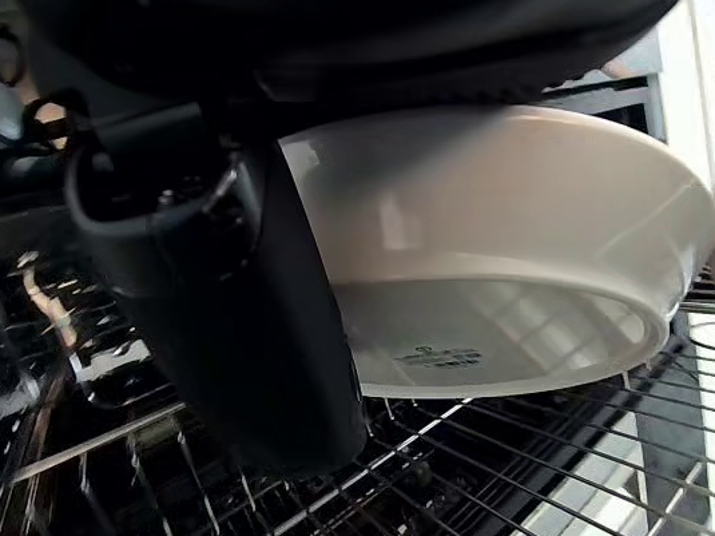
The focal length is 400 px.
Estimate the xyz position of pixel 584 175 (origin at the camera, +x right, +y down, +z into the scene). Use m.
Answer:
(0.047, -0.019, 0.085)

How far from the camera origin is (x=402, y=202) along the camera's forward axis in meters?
0.082

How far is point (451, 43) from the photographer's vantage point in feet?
0.164

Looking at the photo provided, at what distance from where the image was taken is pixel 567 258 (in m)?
0.090

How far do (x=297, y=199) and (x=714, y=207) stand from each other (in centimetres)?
10.8

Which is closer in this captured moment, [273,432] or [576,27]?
[576,27]

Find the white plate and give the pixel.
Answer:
(509,251)

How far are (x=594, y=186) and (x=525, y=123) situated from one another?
22 millimetres

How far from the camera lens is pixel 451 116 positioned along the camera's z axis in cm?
7.6

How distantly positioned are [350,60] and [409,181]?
0.108ft

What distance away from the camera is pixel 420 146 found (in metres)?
0.077

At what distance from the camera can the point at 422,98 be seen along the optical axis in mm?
66

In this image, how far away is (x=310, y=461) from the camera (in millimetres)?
79

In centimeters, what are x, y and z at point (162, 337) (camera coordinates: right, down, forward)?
(-3.0, 1.1, 6.1)

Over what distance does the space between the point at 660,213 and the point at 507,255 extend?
0.041 metres

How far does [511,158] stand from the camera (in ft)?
0.263
